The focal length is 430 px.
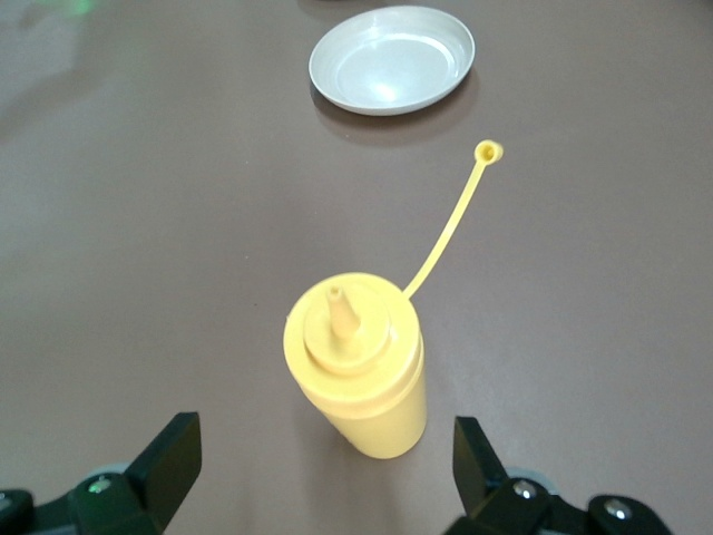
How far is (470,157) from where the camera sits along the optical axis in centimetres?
44.1

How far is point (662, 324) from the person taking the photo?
1.072 feet

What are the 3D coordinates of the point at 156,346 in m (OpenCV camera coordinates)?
(-0.183, 0.070, 0.388)

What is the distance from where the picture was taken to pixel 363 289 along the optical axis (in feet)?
0.627

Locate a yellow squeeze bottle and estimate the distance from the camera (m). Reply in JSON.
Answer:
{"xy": [360, 362], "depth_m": 0.173}

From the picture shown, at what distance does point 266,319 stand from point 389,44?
0.397 metres

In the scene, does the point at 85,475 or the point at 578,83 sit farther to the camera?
the point at 578,83

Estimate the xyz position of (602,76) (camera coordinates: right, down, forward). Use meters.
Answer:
(0.270, -0.214, 0.474)

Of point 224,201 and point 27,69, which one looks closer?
point 224,201

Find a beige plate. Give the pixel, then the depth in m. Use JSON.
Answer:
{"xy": [391, 57], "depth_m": 0.541}

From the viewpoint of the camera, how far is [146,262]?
1.441ft

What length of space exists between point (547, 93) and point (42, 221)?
1.941 feet

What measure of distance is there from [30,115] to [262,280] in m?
0.486

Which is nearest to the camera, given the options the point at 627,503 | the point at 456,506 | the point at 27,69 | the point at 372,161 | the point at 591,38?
the point at 627,503

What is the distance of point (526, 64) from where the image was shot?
0.502 meters

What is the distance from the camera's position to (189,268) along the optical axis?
16.77 inches

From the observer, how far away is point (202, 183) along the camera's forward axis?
0.484 meters

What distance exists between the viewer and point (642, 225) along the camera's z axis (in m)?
0.372

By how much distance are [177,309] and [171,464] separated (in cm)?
30.0
